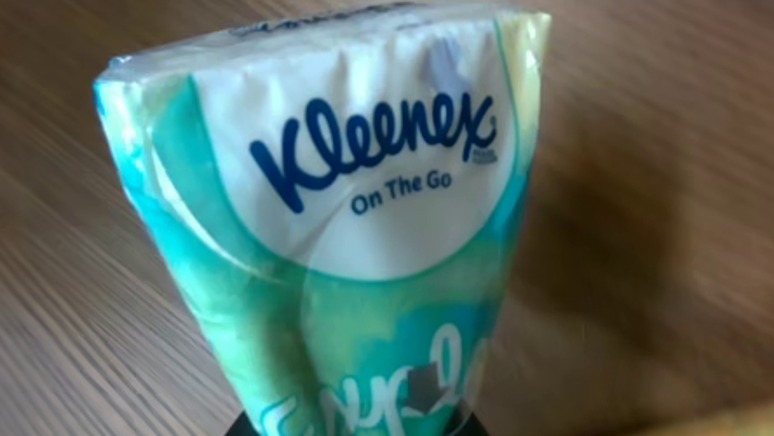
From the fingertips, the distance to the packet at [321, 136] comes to 6 cm.
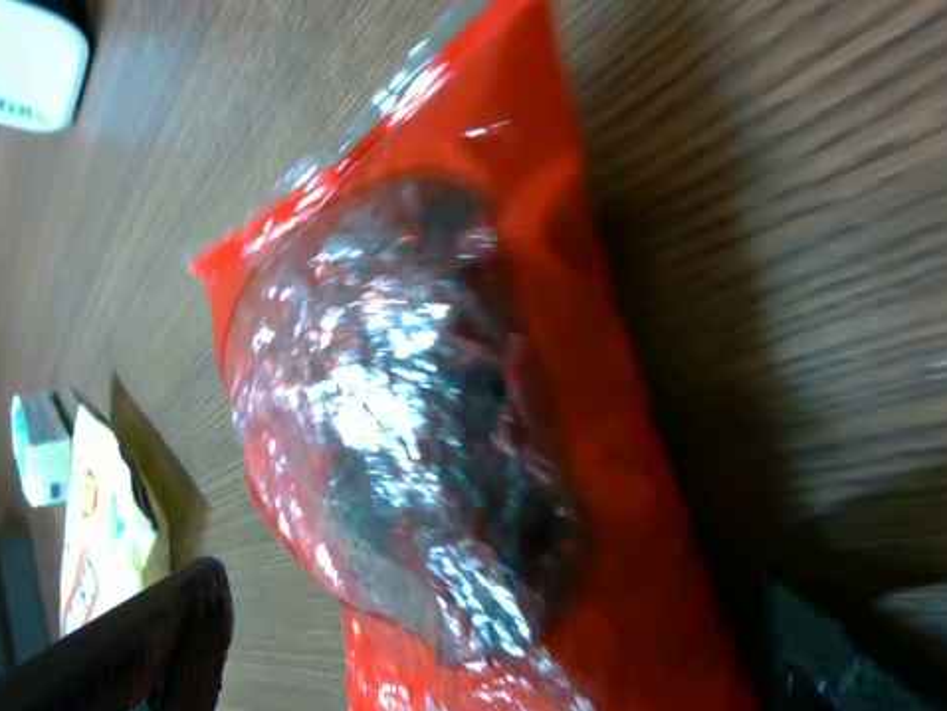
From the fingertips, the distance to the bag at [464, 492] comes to 2 cm.
